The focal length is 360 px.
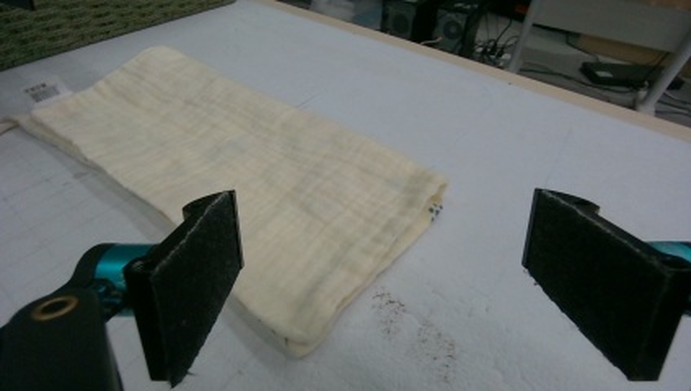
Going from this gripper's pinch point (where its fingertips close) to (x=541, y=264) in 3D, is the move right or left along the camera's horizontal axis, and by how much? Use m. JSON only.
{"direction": "right", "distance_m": 0.043}

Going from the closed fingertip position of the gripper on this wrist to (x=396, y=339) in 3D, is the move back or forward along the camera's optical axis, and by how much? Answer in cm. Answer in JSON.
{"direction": "forward", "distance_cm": 5.5}

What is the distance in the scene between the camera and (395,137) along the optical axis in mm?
286

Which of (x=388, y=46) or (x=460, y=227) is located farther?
(x=388, y=46)

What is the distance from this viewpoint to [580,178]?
0.847ft

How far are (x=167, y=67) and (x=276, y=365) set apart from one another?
0.952 ft

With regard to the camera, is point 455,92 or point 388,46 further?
point 388,46

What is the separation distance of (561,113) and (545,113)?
16 mm

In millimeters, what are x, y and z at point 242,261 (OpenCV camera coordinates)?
(-31, 20, 106)

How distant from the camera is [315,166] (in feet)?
0.835

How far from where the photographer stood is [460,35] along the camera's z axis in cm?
156.4

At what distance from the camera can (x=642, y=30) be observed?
55.46 inches

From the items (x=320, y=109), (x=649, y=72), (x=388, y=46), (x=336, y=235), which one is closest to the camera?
(x=336, y=235)

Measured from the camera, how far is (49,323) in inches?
2.14

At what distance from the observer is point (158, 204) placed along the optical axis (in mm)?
223

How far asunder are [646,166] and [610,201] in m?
0.063

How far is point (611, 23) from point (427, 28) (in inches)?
29.24

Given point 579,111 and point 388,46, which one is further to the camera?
point 388,46

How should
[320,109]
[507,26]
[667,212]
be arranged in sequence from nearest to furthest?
1. [667,212]
2. [320,109]
3. [507,26]

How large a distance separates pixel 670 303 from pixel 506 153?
232 mm

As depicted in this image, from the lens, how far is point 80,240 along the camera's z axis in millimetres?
203

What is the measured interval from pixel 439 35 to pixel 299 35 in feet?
4.512

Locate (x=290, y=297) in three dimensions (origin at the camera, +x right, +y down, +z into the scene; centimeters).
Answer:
(-2.8, 5.2, 18.1)

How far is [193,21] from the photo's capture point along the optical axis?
0.457m

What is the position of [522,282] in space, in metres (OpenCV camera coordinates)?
(0.097, 0.048, 0.193)

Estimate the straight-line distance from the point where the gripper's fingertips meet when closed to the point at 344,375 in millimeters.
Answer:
85

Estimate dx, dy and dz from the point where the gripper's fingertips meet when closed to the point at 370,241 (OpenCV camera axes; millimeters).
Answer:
(6, 21, 96)
